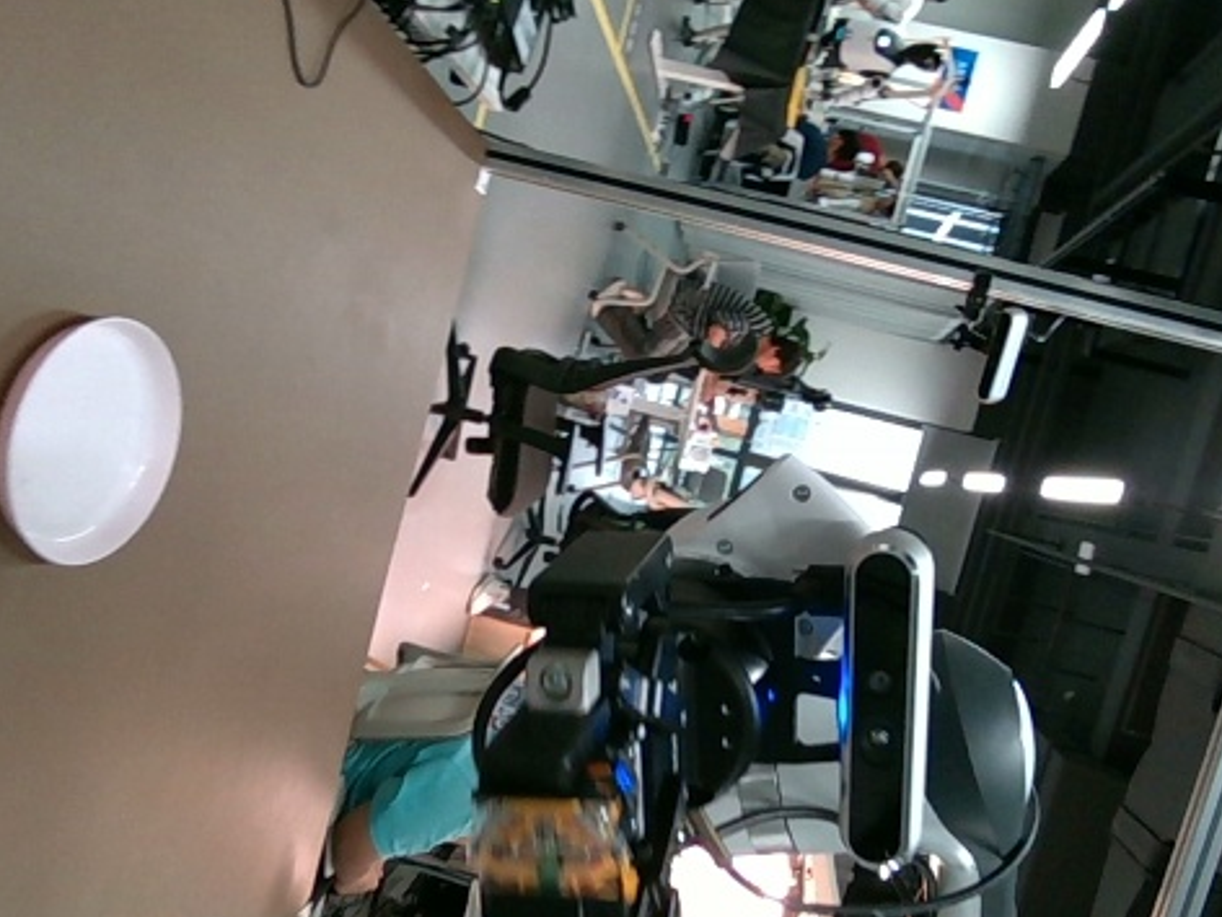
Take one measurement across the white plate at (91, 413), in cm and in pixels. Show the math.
Physical size ≈ 18.1 cm
Edge pixels: (88, 322), (88, 563)
Size in pixels = 563 - 322 = 241 px
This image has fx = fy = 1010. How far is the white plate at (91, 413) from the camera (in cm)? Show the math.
Depth = focal length × physical size / size in pixels = 1010 × 18.1 / 241 = 75.9 cm
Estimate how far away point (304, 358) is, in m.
1.04
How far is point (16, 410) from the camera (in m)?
0.65
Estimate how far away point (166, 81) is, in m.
0.72
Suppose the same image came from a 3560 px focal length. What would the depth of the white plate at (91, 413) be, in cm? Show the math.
Depth = focal length × physical size / size in pixels = 3560 × 18.1 / 241 = 267.4 cm
